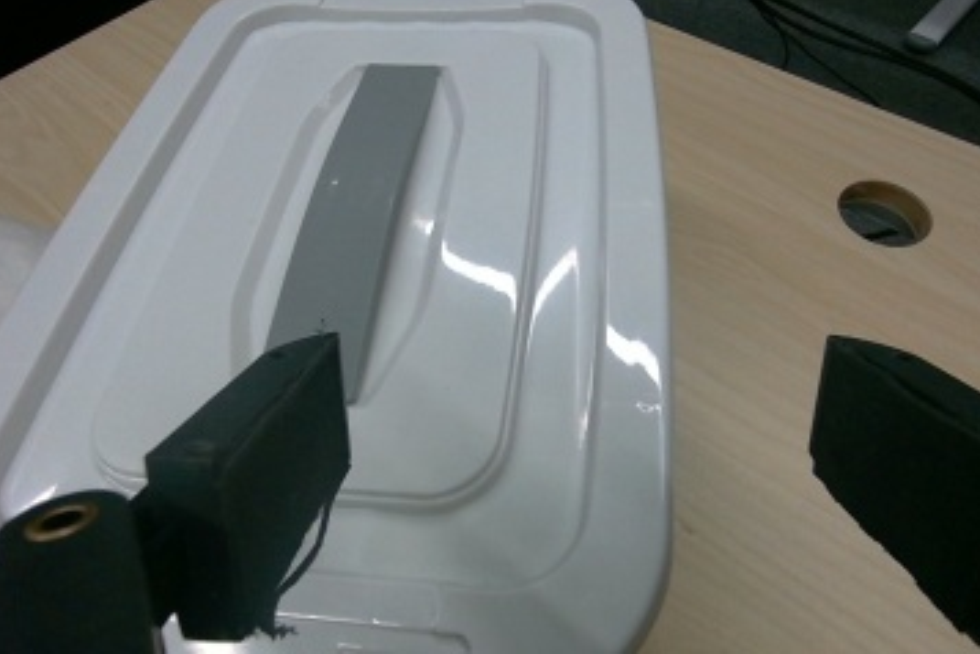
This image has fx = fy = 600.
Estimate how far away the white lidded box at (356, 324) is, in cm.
15.6
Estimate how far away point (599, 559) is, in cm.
11.7
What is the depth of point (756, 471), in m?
0.258
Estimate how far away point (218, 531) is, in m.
0.062
